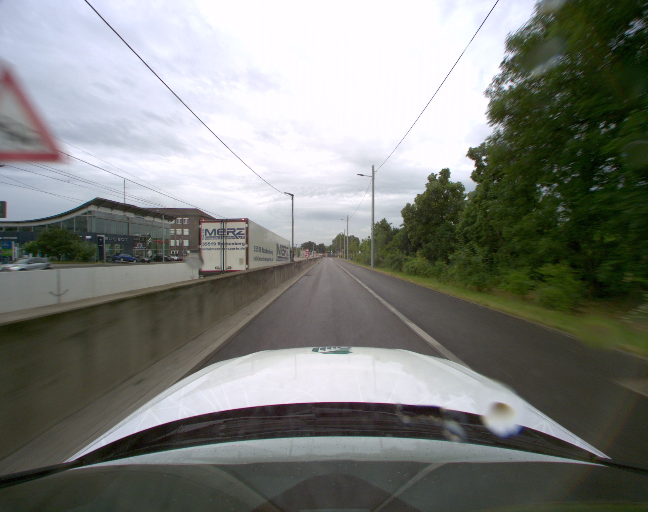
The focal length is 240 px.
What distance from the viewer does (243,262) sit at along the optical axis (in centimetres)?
1196

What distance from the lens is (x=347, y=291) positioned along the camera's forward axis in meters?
9.79

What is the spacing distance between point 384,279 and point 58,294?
49.3 ft

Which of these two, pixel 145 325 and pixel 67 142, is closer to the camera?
pixel 67 142

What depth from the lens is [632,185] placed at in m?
5.92

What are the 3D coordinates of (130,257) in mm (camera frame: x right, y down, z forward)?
(-38379, 611, 47100)

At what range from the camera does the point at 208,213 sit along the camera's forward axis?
11.4 meters

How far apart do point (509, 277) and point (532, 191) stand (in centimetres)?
1024

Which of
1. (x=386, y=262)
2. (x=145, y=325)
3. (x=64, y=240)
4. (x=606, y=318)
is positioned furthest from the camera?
(x=64, y=240)

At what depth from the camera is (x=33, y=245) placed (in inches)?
1452

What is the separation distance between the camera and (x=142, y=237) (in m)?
56.8

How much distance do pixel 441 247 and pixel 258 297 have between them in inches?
623

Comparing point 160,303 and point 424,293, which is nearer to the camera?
point 160,303

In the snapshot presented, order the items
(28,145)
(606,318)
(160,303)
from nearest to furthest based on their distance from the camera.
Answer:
(28,145), (160,303), (606,318)

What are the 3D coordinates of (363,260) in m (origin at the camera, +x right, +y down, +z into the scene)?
(5.66, 0.93, 38.82)

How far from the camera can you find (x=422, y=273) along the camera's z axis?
16.4 metres

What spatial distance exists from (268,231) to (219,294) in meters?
12.2

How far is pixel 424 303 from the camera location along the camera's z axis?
23.0 feet

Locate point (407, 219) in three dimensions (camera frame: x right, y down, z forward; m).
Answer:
(8.15, -3.56, 24.88)

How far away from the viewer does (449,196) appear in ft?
80.9

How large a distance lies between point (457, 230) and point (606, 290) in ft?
28.9

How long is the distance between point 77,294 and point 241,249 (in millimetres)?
7693

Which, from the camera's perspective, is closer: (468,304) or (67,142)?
(67,142)
